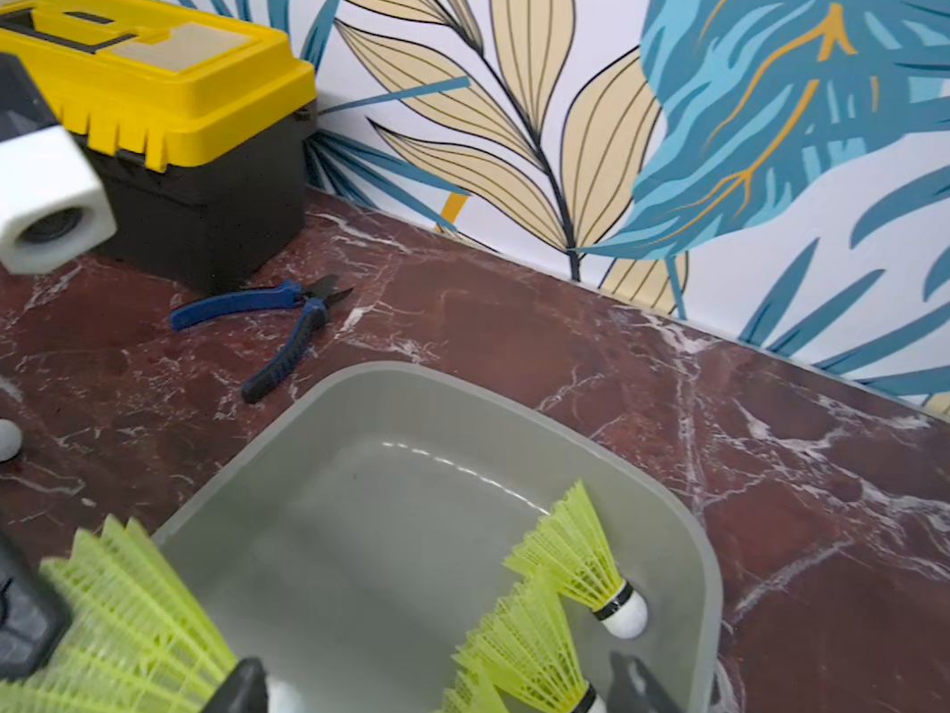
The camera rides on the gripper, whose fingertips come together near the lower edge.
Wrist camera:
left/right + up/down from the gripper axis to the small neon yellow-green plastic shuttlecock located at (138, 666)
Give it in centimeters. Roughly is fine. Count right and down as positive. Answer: -8, 5
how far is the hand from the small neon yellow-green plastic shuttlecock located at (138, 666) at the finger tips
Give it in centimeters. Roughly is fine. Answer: 10
